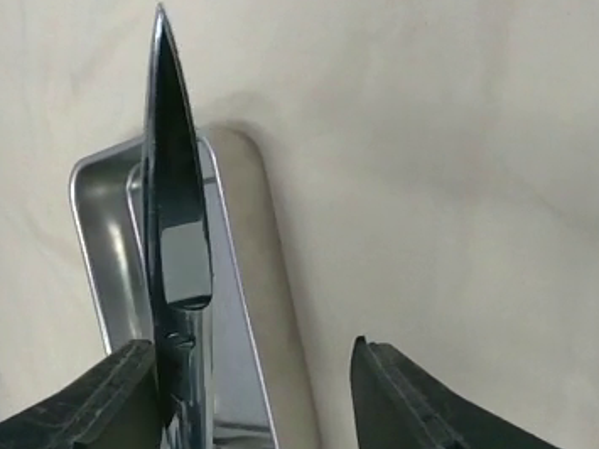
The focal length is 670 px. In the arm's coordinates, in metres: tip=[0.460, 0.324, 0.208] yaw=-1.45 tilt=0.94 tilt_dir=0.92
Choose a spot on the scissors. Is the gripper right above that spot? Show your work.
Scissors: at (174, 248)
Where the gripper would land: (568, 223)
Gap right in the picture: about -0.012 m
Gap up in the picture: about 0.023 m, ignoring height (the point only appears below the landing spot because of the viewpoint)
Picture right, in the arm's axes = (cos(yaw), sin(yaw)) = (cos(-1.45), sin(-1.45)) = (0.121, -0.993)
Picture up, in the arm's axes = (-sin(yaw), cos(yaw)) = (0.993, 0.121)
Move = gap right * picture right + gap up * picture up = -0.012 * (0.121, -0.993) + 0.023 * (0.993, 0.121) = (0.021, 0.015) m
Target = tip + move = (0.460, 0.324) + (0.021, 0.015) = (0.481, 0.339) m
Distance to move = sqrt(0.021^2 + 0.015^2) = 0.026 m
Lined up (within 0.02 m)? 0.026 >= 0.02, so no
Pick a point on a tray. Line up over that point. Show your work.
Tray: at (264, 299)
Where the gripper would land: (568, 223)
Gap right in the picture: about -0.156 m
Gap up in the picture: about -0.065 m
Picture right, in the arm's axes = (cos(yaw), sin(yaw)) = (cos(-1.45), sin(-1.45)) = (0.121, -0.993)
Picture up, in the arm's axes = (-sin(yaw), cos(yaw)) = (0.993, 0.121)
Move = gap right * picture right + gap up * picture up = -0.156 * (0.121, -0.993) + (-0.065) * (0.993, 0.121) = (-0.083, 0.147) m
Target = tip + move = (0.460, 0.324) + (-0.083, 0.147) = (0.377, 0.471) m
Distance to move = sqrt((-0.083)^2 + 0.147^2) = 0.169 m
Lined up before moving (within 0.02 m)? 0.169 >= 0.02, so no
